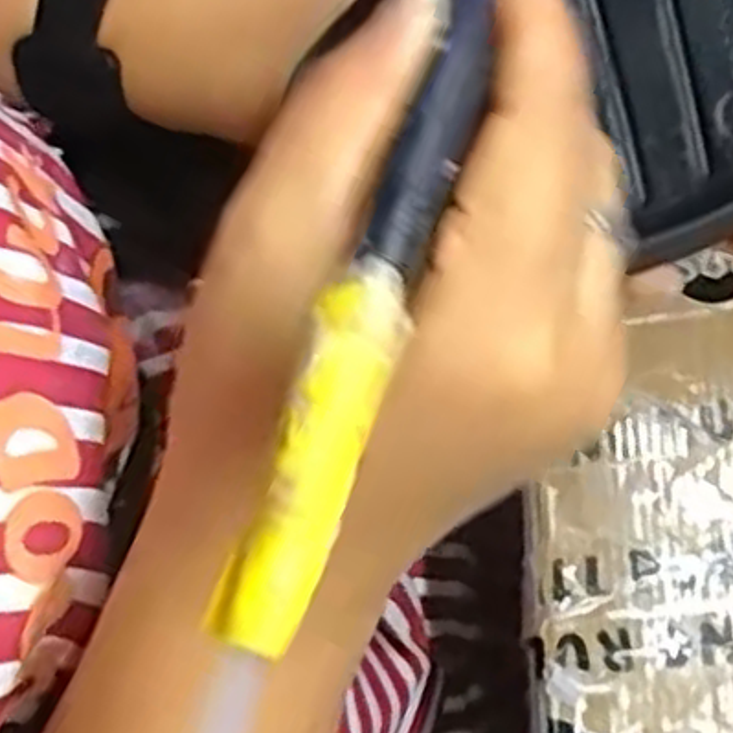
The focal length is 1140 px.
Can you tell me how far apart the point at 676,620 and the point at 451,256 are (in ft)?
0.740

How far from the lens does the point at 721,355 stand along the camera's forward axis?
374 millimetres

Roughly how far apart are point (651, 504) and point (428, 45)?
218 mm

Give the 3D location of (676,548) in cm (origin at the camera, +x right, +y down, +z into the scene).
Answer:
(9.9, 5.7, 36.1)

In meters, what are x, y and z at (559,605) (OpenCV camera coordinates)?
(0.061, 0.073, 0.360)

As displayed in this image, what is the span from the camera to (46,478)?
23.5cm

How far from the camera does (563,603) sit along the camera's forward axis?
360 millimetres

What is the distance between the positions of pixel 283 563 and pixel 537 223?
0.062m

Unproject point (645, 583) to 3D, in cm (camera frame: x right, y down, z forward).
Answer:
(8.8, 6.7, 35.9)

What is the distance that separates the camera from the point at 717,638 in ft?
1.161

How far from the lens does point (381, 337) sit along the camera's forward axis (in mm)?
156

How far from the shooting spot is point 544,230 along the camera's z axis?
0.551ft

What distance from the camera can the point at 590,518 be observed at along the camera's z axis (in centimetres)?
36.5

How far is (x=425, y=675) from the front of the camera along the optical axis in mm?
466

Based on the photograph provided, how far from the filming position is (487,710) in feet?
1.730

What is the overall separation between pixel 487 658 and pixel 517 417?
381mm
